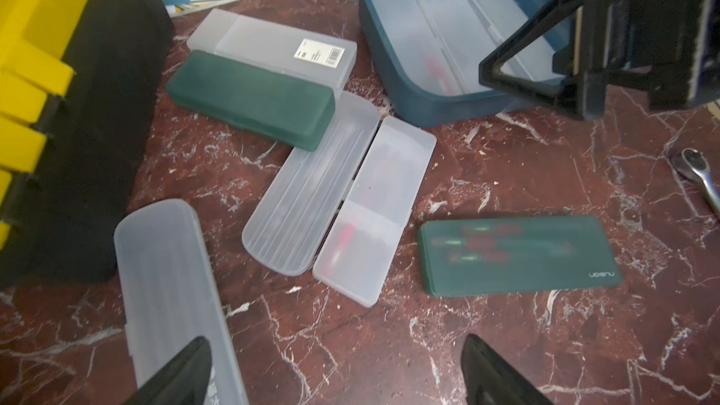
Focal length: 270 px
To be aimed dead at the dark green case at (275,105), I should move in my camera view up.
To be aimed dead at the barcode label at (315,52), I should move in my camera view up.
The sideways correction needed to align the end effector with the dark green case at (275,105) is 3 in left.
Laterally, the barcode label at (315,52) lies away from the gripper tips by 1 in left.
